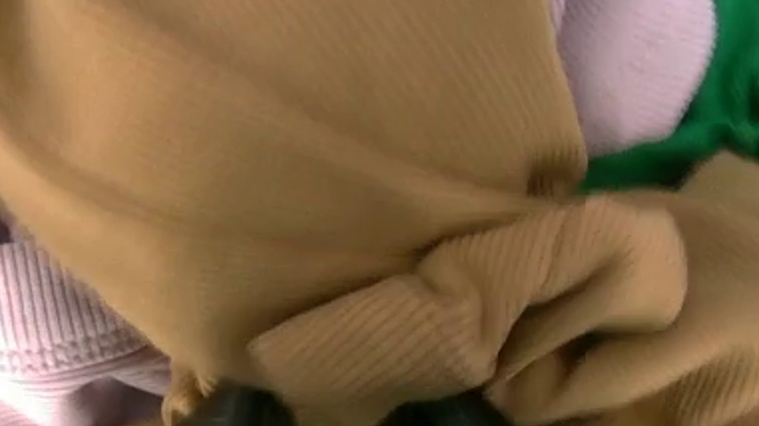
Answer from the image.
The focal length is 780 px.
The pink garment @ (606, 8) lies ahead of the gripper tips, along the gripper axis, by 0.04m.
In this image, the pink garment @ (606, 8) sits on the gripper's right.
